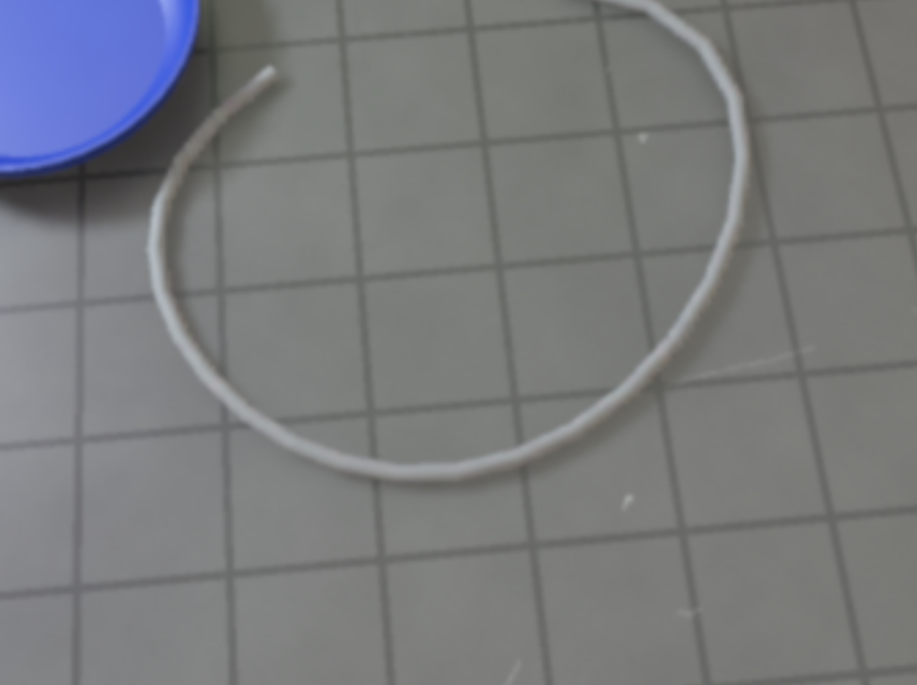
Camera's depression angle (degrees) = 71 degrees
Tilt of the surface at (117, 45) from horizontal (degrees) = 0 degrees
